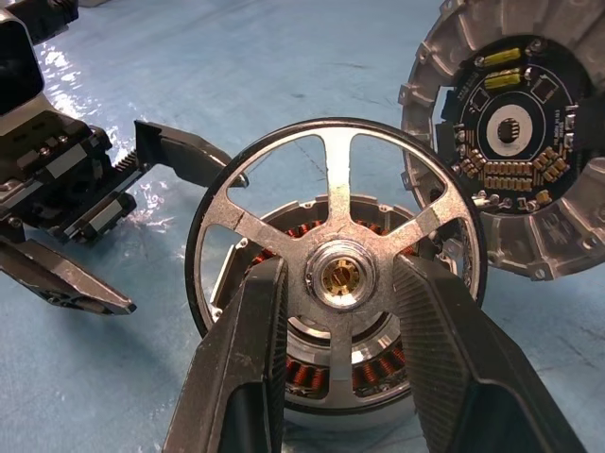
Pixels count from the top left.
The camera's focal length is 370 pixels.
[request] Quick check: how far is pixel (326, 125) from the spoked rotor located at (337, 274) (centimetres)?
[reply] 4.1cm.
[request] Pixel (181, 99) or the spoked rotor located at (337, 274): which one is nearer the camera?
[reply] The spoked rotor located at (337, 274).
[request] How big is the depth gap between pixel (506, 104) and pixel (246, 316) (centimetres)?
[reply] 4.7cm.
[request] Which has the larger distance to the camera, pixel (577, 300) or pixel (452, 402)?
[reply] Pixel (577, 300).
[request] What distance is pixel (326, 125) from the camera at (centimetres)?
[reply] 10.3cm.
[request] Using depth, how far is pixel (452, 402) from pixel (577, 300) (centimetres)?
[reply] 13.1cm.
